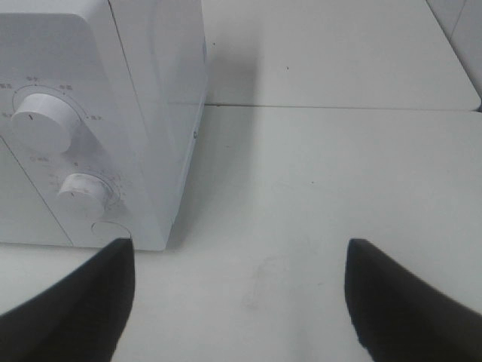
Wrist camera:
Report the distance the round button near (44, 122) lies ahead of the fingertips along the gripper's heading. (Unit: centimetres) Estimated 12.7 centimetres.
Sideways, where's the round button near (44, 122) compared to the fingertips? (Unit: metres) Looks like 0.117 metres to the left.
